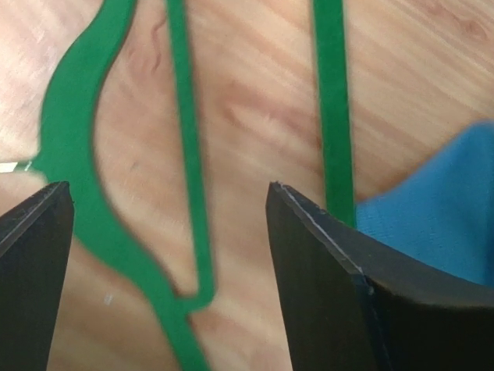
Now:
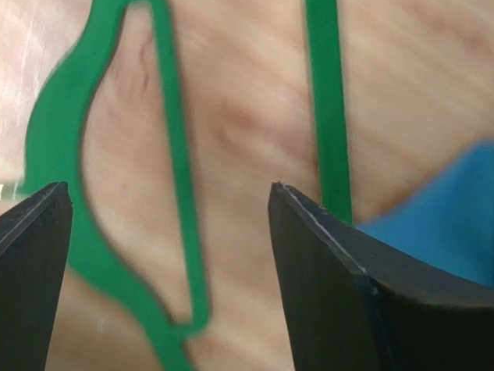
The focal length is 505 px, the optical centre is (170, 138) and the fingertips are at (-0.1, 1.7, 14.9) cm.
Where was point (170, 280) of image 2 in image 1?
[177, 254]
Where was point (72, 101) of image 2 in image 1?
[87, 78]
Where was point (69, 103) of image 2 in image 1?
[84, 80]
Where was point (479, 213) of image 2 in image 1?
[475, 192]
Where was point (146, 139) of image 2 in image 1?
[157, 117]
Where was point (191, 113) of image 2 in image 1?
[201, 92]
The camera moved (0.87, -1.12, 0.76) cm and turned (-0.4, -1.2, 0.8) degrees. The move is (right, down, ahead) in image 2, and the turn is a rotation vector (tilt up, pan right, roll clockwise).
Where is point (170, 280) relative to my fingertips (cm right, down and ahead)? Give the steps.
In image 1: (177, 254)
Lens distortion: small
Corrected for the turn = (177, 254) rotated by (0.4, 1.2, -0.8) degrees = (189, 250)
Parallax in y = 250 - 280 = -30 px
Pixels from centre = 250 - 138 = 112 px
Depth = (focal length * move down - pixels from centre * move ahead) / parallax = (505 * (-1.12) - 112 * 0.76) / (-30) = (-565.6 - 85.12) / (-30) = -650.72 / (-30) = 21.7 cm
Right of the camera = (x - centre x) * depth / focal length = (170 - 170) * 21.7 / 505 = 0.0 cm
Down from the camera = (y - centre y) * depth / focal length = (280 - 138) * 21.7 / 505 = 6.1 cm
From the fingertips = (right, down, depth) - fingertips = (0.0, 6.1, 21.7) - (-0.1, 1.7, 14.9) = (0.1, 4.4, 6.8) cm
If I closed now, would that point be between the fingertips? no
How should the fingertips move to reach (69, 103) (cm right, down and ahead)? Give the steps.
In image 1: (84, 80)
Lens distortion: small
Corrected for the turn = (84, 80) rotated by (0.4, 1.2, -0.8) degrees = (94, 78)
Parallax in x = 94 - 69 = 25 px
Pixels from centre = 94 - 170 = -76 px
Depth = (focal length * move right - pixels from centre * move ahead) / parallax = (505 * 0.87 - (-76) * 0.76) / 25 = (439.35 - (-57.76)) / 25 = 497.11 / 25 = 19.9 cm
Right of the camera = (x - centre x) * depth / focal length = (69 - 170) * 19.9 / 505 = -4.0 cm
Down from the camera = (y - centre y) * depth / focal length = (103 - 138) * 19.9 / 505 = -1.4 cm
From the fingertips = (right, down, depth) - fingertips = (-4.0, -1.4, 19.9) - (-0.1, 1.7, 14.9) = (-3.9, -3.1, 5.0) cm
If I closed now, would that point be between the fingertips? no
